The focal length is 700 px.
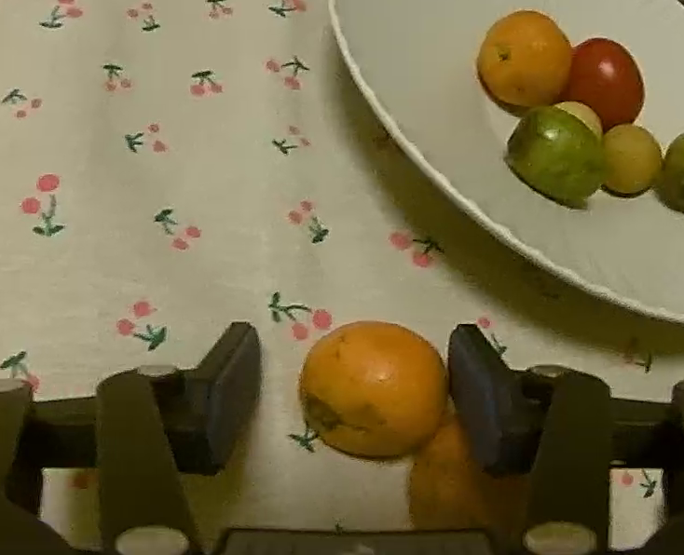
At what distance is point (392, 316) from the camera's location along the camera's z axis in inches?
7.73

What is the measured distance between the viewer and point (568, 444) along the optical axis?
3.36 inches

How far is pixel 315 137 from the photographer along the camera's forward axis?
22.0cm

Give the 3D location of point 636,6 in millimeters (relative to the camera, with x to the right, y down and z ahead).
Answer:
(140, -125, 290)

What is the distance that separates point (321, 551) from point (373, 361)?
91 mm

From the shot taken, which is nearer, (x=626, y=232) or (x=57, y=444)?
(x=57, y=444)

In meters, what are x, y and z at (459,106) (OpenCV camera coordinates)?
(0.042, -0.060, 0.240)

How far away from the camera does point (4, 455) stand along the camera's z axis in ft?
0.263

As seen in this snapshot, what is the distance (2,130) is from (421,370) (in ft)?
0.442

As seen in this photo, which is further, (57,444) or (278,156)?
(278,156)

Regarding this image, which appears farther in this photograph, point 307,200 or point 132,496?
point 307,200

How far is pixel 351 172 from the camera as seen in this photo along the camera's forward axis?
0.713 feet

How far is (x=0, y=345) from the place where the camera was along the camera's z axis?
0.154 metres

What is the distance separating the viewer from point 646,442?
0.317ft

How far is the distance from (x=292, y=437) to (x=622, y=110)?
17.4cm

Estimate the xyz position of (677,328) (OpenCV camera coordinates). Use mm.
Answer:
(119, 21, 229)

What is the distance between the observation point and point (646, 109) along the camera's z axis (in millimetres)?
279

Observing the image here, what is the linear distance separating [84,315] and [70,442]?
7.5 cm

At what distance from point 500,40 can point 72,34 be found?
0.152 meters

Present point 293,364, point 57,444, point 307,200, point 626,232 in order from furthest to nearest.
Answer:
1. point 626,232
2. point 307,200
3. point 293,364
4. point 57,444

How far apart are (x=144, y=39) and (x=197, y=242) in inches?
3.22

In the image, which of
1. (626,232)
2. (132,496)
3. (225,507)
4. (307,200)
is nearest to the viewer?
(132,496)

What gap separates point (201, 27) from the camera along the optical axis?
232mm
